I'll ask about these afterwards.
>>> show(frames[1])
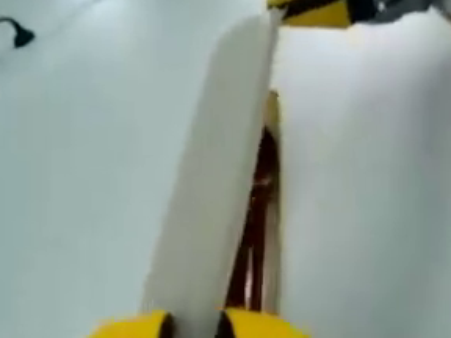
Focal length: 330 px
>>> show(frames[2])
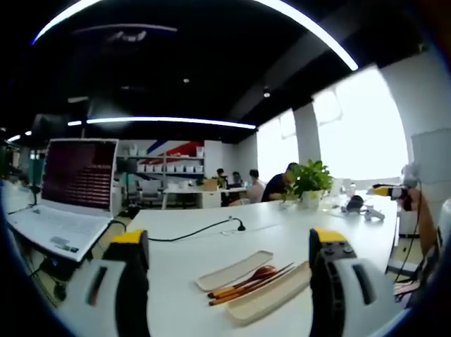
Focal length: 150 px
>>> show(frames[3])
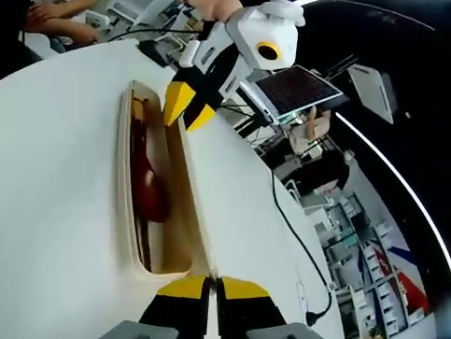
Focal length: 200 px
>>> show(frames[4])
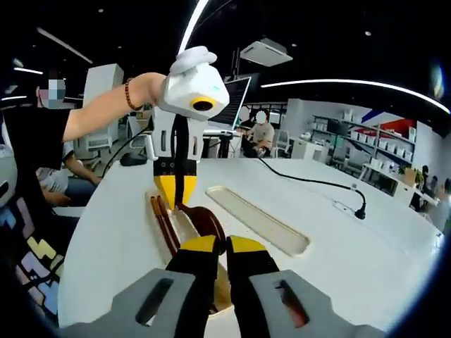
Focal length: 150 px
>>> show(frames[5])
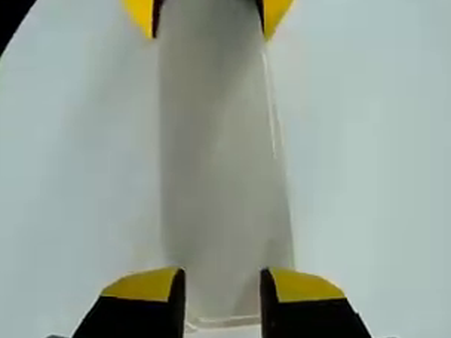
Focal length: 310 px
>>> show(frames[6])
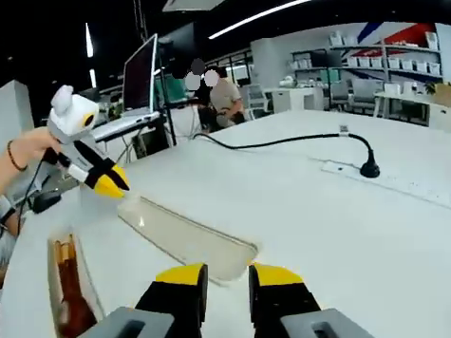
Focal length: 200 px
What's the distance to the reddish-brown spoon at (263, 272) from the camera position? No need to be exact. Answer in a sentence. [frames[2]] The distance from the camera to the reddish-brown spoon at (263, 272) is 11 inches.
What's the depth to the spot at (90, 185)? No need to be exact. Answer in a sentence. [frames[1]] The z-distance from the camera to the spot at (90, 185) is 10 inches.
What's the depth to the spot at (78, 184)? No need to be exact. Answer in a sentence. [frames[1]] The distance from the camera to the spot at (78, 184) is 10 inches.
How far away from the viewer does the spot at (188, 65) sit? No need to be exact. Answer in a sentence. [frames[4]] The distance between the lens and the spot at (188, 65) is 5 inches.
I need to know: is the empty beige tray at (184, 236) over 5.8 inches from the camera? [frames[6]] yes
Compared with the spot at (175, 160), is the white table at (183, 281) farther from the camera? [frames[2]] no
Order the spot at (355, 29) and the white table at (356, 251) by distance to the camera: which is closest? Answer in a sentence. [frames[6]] From the camera's viewpoint, the closer of the spot at (355, 29) and the white table at (356, 251) is the white table at (356, 251).
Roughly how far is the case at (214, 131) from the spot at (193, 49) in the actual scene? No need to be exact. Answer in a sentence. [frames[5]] The case at (214, 131) and the spot at (193, 49) sit about 2 inches from each other.
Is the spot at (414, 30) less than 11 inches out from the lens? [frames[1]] no
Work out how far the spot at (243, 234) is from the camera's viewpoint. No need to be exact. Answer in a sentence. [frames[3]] The camera sees the spot at (243, 234) at a depth of 11 inches.
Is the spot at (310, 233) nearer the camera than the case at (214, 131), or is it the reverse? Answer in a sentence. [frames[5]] Between the spot at (310, 233) and the case at (214, 131), the one closer to the camera is the case at (214, 131).
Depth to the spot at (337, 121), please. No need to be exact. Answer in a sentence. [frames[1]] The z-distance from the camera to the spot at (337, 121) is 11 inches.
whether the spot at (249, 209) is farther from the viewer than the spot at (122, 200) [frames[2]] no
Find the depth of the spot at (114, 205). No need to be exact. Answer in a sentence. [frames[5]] The spot at (114, 205) appears at a camera distance of 7 inches.
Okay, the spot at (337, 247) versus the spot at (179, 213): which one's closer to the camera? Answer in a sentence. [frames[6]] Of the spot at (337, 247) and the spot at (179, 213), the lower depth value goes to the spot at (337, 247).
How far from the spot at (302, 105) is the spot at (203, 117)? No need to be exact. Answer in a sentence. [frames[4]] The real-world distance between the spot at (203, 117) and the spot at (302, 105) is approximately 237 inches.
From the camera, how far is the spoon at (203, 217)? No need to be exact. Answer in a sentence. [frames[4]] The spoon at (203, 217) is at a depth of 5 inches.
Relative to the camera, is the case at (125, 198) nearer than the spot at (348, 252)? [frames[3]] yes
